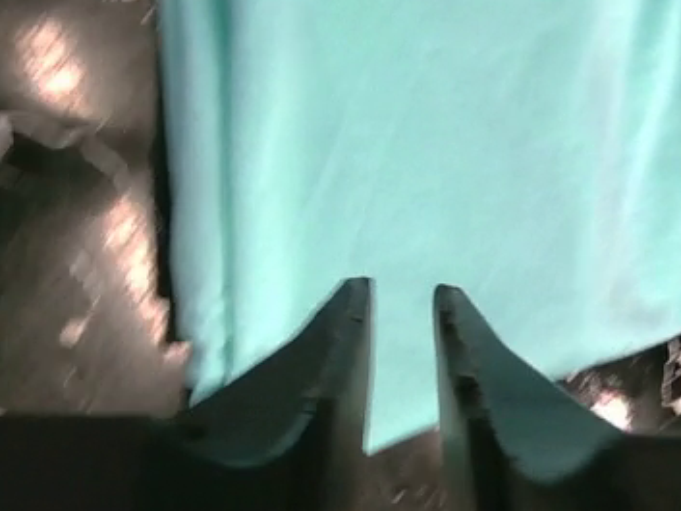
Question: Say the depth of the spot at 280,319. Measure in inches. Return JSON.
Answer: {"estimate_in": 8.8}

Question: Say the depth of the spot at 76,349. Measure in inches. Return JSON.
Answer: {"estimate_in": 8.7}

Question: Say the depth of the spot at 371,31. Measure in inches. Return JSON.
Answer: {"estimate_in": 8.3}

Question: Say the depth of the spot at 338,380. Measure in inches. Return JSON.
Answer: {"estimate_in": 3.8}

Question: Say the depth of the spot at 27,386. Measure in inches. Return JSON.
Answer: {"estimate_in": 8.5}

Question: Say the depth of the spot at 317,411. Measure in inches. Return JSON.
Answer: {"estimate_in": 3.4}

